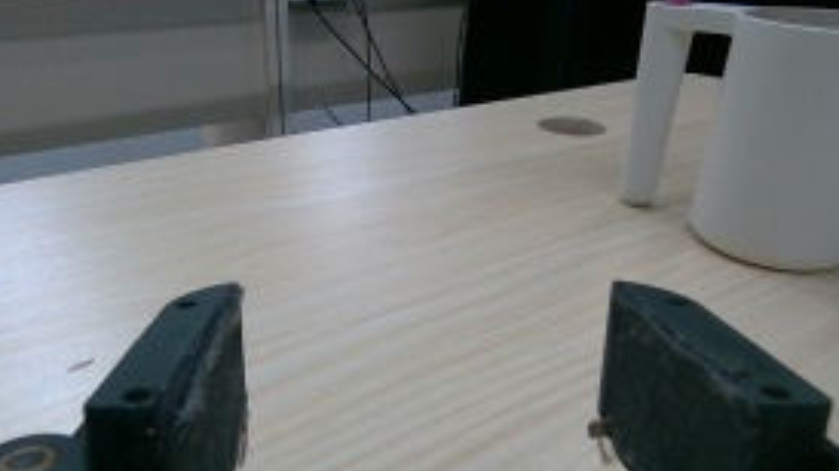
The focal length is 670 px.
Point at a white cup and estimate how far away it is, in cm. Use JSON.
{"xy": [834, 74], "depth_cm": 24.0}
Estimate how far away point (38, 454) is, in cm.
6.7
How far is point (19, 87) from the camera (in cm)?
130.3
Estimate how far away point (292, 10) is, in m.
1.518
